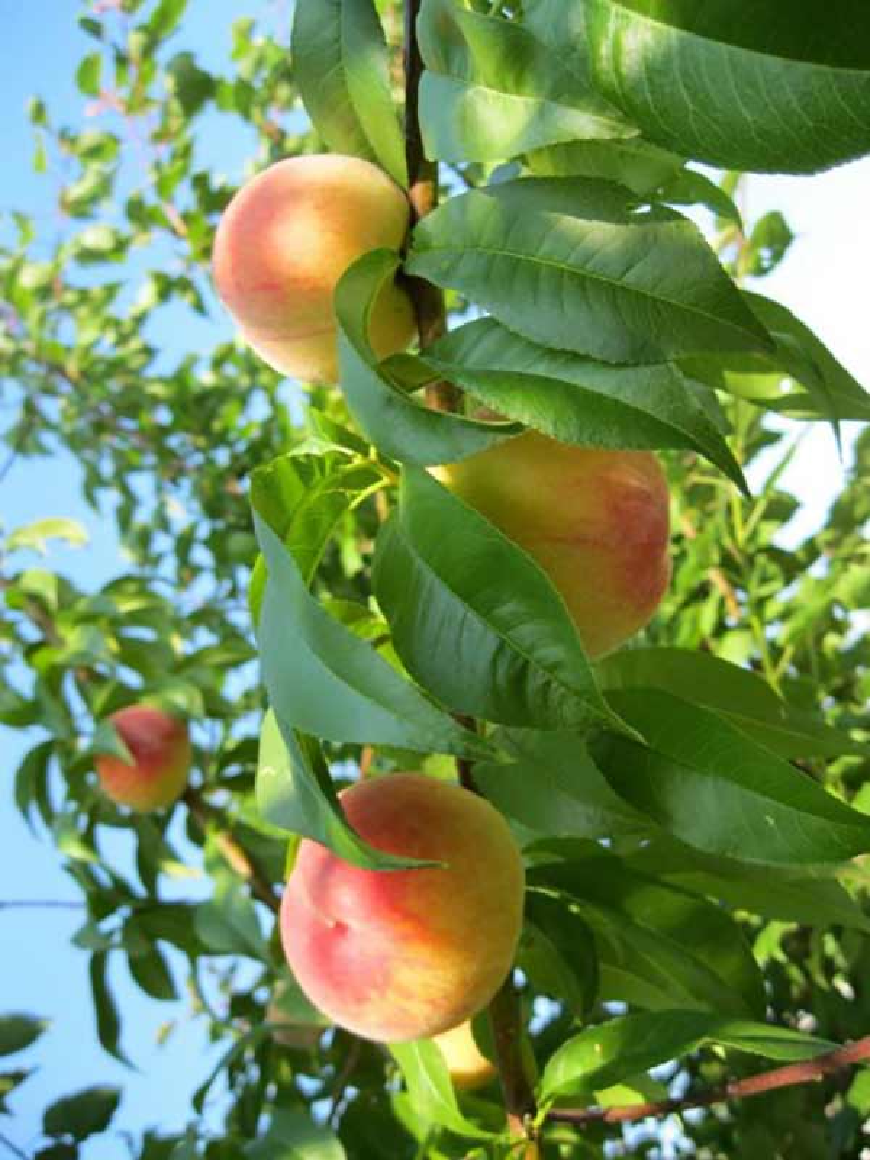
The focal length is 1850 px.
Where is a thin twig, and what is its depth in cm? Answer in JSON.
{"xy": [448, 400], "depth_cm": 52.2}
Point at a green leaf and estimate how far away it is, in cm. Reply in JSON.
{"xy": [586, 270], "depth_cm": 43.6}
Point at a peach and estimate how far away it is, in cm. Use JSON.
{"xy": [406, 912], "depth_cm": 53.9}
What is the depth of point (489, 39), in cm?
45.4
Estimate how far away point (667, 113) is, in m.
0.390
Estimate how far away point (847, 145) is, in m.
0.374
